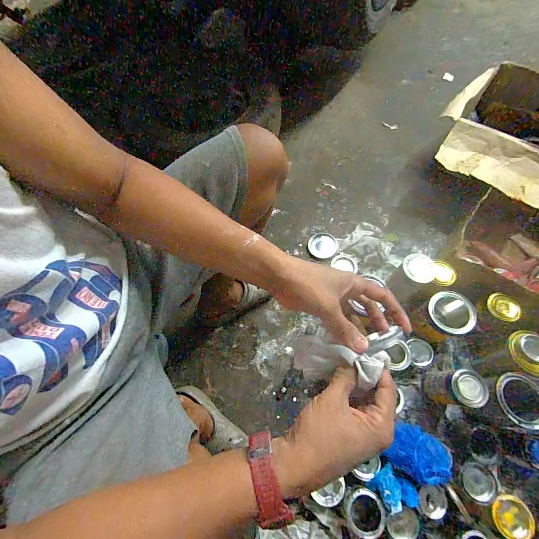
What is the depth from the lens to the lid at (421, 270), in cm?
65.7
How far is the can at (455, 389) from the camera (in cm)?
64.4
